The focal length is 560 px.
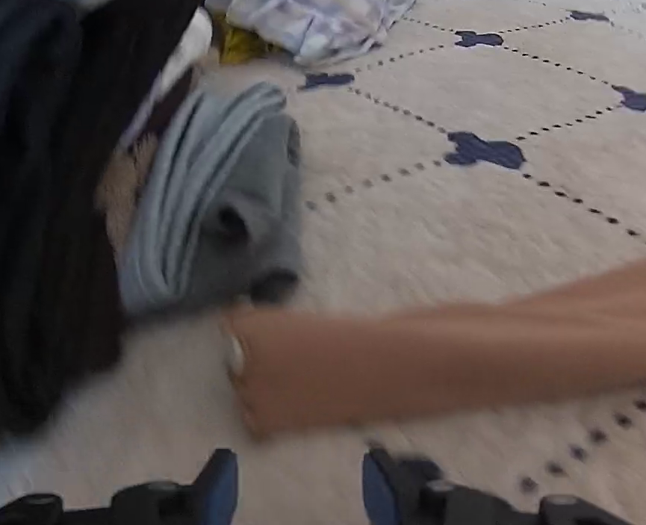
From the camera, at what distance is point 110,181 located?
11.45 inches

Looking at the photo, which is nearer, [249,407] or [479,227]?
[249,407]

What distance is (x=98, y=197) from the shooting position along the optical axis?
0.919 ft

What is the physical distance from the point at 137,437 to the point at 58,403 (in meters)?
0.049

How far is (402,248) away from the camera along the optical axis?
312mm

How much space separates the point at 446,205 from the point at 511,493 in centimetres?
19.4

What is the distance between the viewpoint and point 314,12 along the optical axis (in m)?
0.588

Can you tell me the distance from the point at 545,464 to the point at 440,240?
0.150 m

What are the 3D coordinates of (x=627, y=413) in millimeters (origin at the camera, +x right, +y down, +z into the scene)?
(131, 60, 206)

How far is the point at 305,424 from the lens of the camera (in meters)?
0.221

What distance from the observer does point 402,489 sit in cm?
10.0

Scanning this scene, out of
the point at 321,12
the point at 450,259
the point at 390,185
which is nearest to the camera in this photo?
the point at 450,259

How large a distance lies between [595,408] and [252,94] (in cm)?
32.3

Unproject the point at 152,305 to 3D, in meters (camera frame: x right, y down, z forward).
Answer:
(-0.090, 0.022, 0.285)

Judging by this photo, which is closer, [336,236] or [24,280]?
[24,280]

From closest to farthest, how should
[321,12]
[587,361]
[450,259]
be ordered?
[587,361] → [450,259] → [321,12]

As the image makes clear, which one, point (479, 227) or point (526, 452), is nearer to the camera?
point (526, 452)

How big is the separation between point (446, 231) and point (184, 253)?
149mm

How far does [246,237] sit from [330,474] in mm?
124

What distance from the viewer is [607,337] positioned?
0.211m

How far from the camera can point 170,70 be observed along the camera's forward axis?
36.5 centimetres

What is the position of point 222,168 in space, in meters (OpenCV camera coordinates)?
(-0.062, -0.059, 0.341)

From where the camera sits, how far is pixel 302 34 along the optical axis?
0.586 meters
